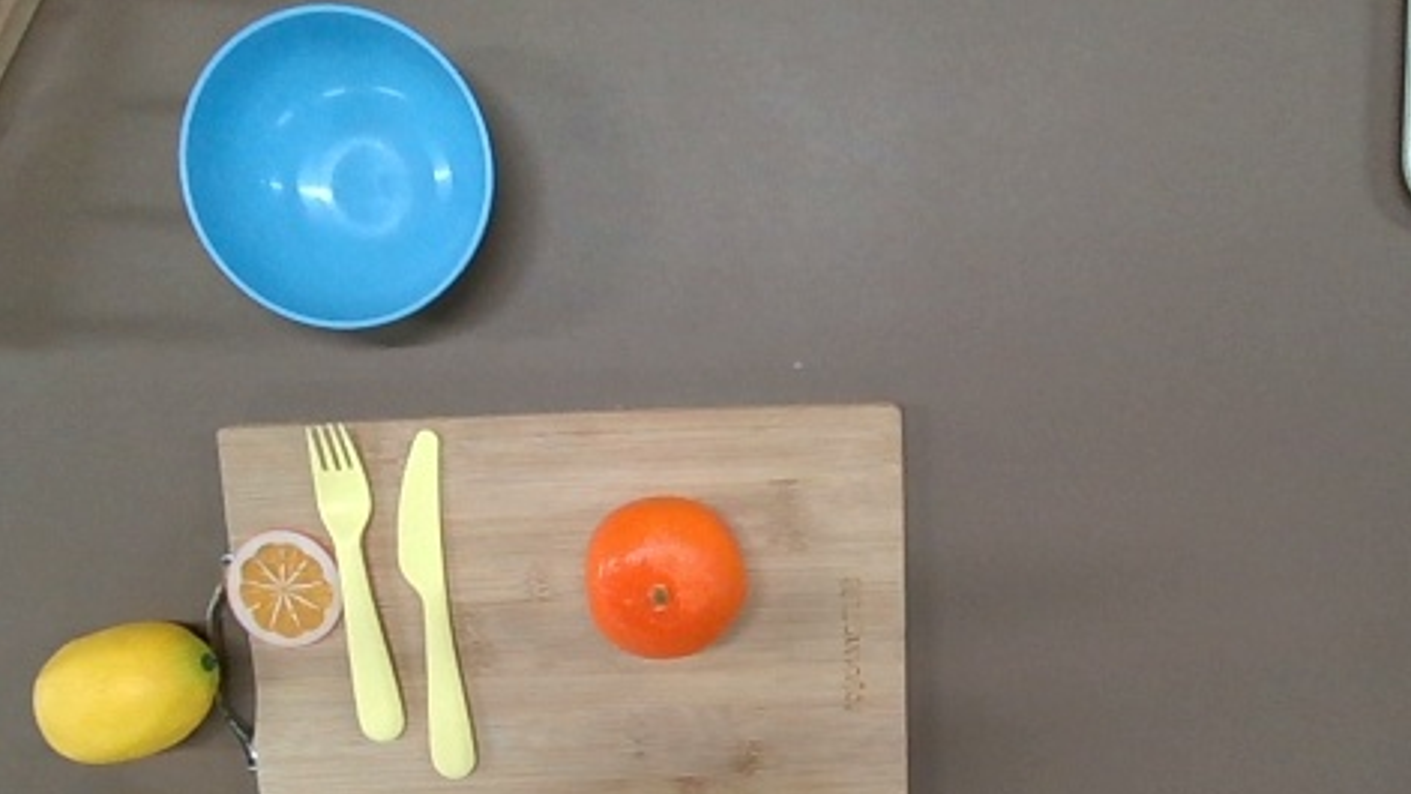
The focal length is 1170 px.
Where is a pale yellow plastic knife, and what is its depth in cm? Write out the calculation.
Pixel: (420, 516)
Endpoints: (412, 443), (451, 776)
Span in the image = √((451 − 412)² + (776 − 443)²) = 335 px
True span ≈ 16.8 cm
Depth = focal length × true span ÷ span in the image = 1170 × 16.8 ÷ 335 = 58.7 cm
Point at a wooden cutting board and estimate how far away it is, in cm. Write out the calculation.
Pixel: (747, 756)
Endpoints: (252, 655), (902, 637)
Span in the image = √((902 − 252)² + (655 − 637)²) = 650 px
True span ≈ 32.3 cm
Depth = focal length × true span ÷ span in the image = 1170 × 32.3 ÷ 650 = 58.1 cm
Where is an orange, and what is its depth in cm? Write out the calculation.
Pixel: (666, 582)
Endpoints: (588, 578), (747, 578)
Span in the image = 747 − 588 = 159 px
True span ≈ 7.2 cm
Depth = focal length × true span ÷ span in the image = 1170 × 7.2 ÷ 159 = 53.0 cm
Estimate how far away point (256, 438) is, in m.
0.556
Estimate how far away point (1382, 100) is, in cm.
54.7
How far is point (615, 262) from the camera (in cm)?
55.6
